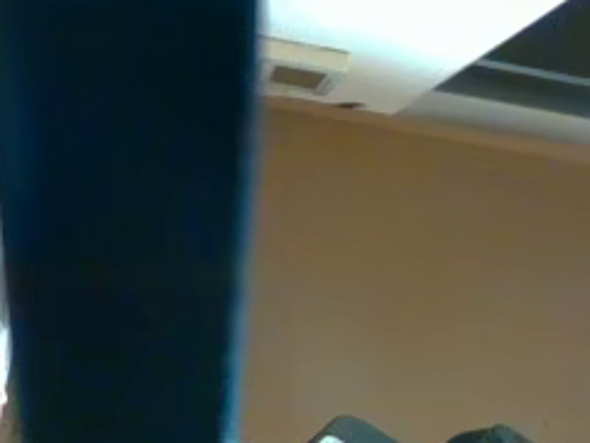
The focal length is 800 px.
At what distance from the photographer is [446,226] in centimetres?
99.5

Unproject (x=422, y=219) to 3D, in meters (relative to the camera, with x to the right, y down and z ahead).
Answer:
(0.146, -0.005, 0.990)

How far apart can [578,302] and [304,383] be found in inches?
13.36

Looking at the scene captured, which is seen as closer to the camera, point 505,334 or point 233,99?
point 233,99

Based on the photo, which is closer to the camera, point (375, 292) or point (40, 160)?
point (40, 160)

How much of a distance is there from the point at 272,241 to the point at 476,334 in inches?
10.26

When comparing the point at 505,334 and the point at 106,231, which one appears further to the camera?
the point at 505,334

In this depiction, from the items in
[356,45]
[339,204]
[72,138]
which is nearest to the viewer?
[72,138]

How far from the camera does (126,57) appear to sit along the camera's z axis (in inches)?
1.65

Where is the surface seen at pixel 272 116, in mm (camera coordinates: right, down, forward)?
(-30, -128, 965)

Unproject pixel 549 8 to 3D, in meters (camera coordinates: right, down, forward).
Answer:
(0.175, -0.150, 0.582)

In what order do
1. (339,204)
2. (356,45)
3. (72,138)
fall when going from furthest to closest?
(339,204), (356,45), (72,138)

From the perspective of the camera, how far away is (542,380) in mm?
1003

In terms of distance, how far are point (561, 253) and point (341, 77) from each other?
14.31 inches

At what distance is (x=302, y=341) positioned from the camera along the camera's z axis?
0.958 meters

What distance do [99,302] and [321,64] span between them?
2.550ft

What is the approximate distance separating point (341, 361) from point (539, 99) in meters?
0.391

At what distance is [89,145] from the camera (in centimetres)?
4.4

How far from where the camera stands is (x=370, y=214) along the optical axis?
98.0 cm

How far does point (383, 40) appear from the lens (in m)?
0.710

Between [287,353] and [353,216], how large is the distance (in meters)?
0.179

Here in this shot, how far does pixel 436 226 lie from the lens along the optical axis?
3.258ft

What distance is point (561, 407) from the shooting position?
3.298 feet
